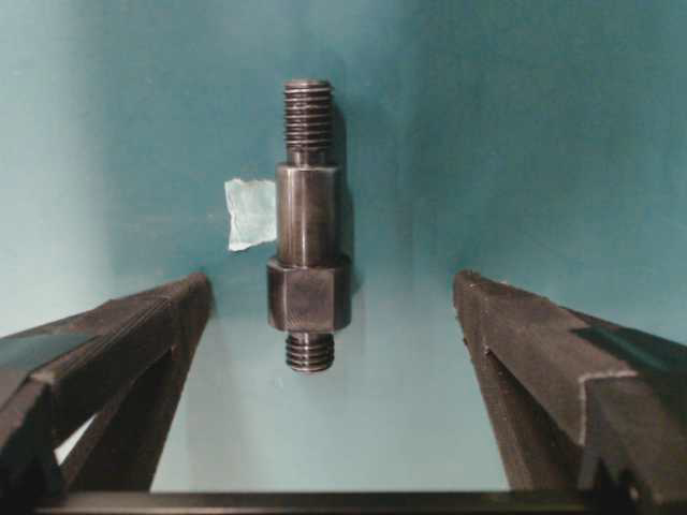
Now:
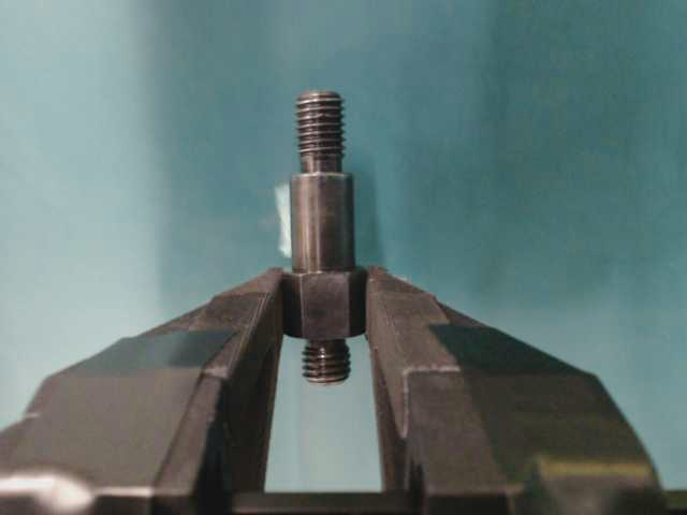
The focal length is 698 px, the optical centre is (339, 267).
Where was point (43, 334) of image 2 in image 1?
out of view
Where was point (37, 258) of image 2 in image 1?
out of view
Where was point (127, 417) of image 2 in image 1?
out of view
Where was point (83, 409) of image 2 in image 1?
out of view
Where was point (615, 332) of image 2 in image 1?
hidden
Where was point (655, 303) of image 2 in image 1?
[660, 315]
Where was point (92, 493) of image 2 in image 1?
out of view
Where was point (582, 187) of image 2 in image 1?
[596, 190]
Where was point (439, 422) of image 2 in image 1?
on the gripper
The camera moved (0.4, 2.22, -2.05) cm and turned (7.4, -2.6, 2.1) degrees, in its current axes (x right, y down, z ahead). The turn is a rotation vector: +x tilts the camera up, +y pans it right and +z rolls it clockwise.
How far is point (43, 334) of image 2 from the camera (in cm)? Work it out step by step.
In image 1: out of view, so can't triangulate
Depth ≈ 18.7 cm
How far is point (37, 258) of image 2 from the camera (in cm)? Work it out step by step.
In image 1: out of view, so can't triangulate
Depth ≈ 18.2 cm
